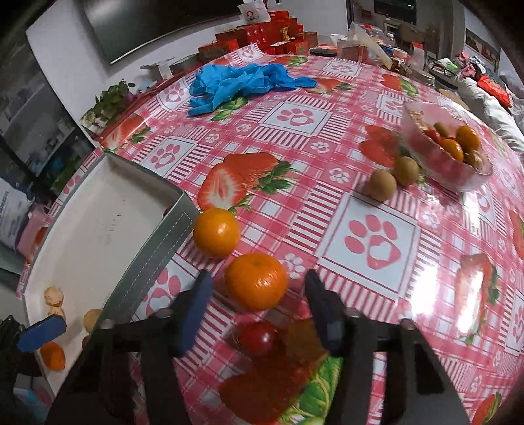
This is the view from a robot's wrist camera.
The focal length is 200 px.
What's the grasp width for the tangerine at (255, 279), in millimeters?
35 millimeters
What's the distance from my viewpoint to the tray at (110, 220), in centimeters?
19.1 centimeters
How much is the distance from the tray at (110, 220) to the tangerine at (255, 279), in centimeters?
19.4 centimeters
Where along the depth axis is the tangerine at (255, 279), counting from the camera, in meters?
0.107 meters
